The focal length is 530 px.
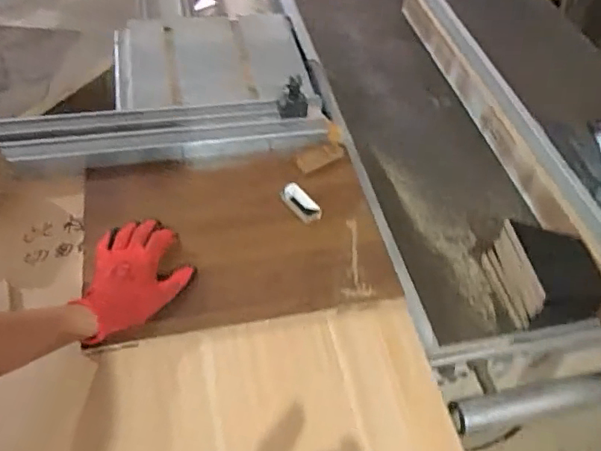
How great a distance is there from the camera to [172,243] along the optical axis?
0.78m

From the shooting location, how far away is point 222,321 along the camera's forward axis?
2.313ft

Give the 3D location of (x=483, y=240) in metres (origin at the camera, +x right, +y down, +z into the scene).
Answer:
(0.293, 0.023, 0.855)

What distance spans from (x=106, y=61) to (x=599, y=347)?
92.86 inches

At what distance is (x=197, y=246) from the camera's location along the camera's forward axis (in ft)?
2.56

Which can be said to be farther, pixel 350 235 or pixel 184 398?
pixel 350 235

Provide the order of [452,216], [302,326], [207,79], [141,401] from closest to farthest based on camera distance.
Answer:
[141,401]
[302,326]
[452,216]
[207,79]

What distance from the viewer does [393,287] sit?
0.76 metres

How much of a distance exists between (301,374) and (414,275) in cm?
25.7

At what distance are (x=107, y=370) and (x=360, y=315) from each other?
0.33 meters

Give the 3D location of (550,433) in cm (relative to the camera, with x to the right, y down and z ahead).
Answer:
(74.0, 61.5, 158.0)

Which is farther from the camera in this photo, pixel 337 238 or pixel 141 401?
pixel 337 238

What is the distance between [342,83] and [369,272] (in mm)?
525

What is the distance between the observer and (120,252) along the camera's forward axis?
71.8 centimetres

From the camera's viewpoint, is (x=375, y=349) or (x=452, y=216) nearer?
(x=375, y=349)

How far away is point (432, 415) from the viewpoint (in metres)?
0.67

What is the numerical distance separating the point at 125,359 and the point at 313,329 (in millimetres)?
241

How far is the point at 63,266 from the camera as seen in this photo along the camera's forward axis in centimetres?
75.0

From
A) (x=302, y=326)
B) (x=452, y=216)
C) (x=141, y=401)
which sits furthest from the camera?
(x=452, y=216)

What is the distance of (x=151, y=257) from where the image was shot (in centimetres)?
71.4

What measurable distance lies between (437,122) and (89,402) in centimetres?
80.5

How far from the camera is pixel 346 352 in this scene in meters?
0.70

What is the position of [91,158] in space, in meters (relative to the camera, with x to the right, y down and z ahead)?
(-0.337, -0.108, 0.860)
